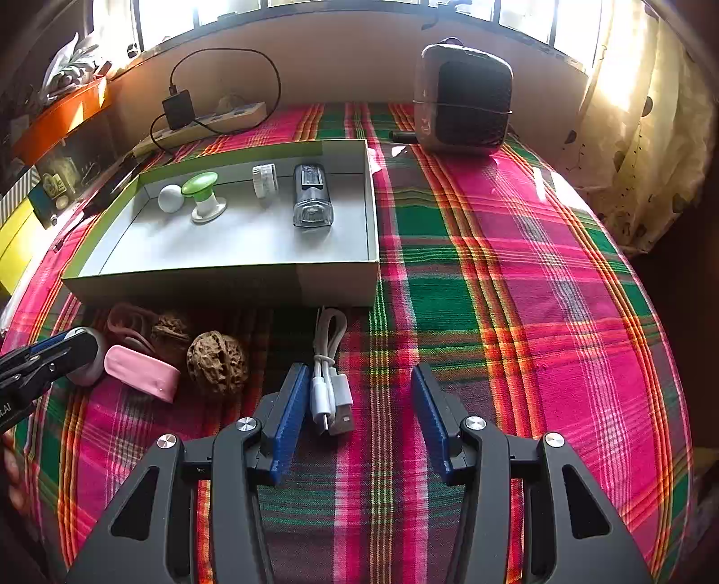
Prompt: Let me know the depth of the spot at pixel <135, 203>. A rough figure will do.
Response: It's roughly 20 cm from the lens.

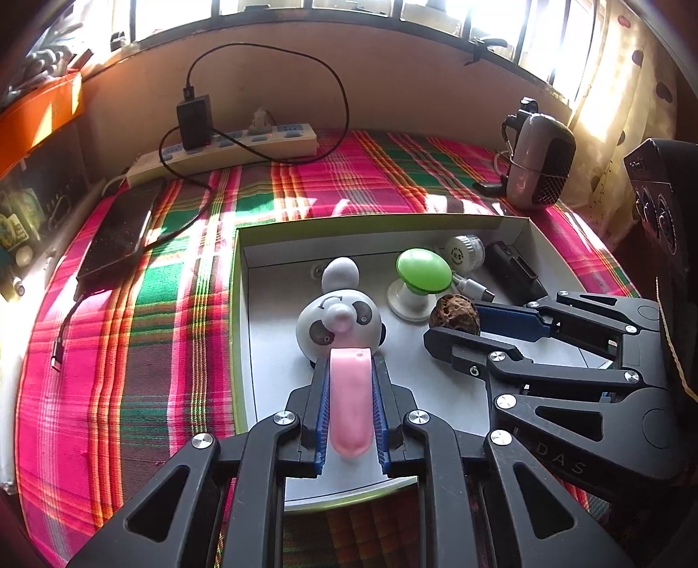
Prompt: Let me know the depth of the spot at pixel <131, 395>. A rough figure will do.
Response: It's roughly 11 cm from the lens.

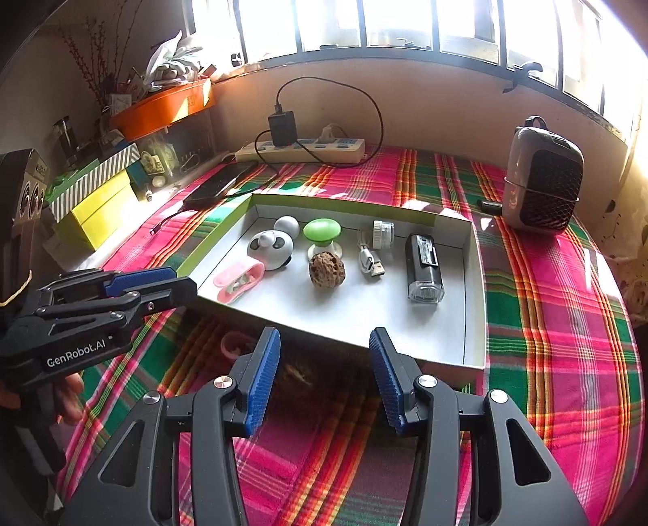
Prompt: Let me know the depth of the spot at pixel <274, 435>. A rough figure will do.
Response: It's roughly 13 cm from the lens.

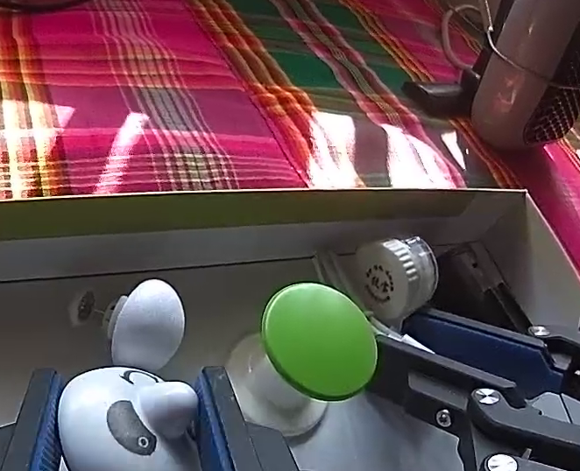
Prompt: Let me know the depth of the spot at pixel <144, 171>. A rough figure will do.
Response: It's roughly 19 cm from the lens.

